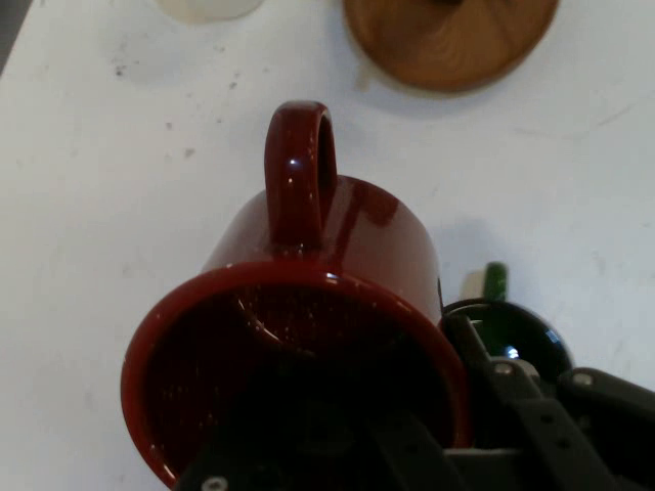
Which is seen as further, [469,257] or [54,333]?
[54,333]

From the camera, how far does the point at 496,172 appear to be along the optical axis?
42.8cm

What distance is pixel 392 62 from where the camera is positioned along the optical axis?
44.2cm

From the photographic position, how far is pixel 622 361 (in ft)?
1.295

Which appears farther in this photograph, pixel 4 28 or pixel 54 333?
pixel 4 28

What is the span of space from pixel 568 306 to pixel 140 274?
1.006ft

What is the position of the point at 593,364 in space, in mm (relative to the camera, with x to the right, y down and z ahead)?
(168, 76, 396)

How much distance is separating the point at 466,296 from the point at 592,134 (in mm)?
137

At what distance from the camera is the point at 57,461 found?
46.6cm

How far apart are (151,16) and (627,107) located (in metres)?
0.364

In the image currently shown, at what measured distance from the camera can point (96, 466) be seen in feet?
1.504

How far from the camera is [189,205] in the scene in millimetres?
472

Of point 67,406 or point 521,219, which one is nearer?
point 521,219

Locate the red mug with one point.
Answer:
(308, 308)

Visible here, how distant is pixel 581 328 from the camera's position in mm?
402

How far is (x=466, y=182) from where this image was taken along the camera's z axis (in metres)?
0.431

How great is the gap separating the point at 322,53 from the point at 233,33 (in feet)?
0.246

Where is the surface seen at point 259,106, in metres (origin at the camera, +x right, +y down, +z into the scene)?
(-0.052, -0.106, 0.472)
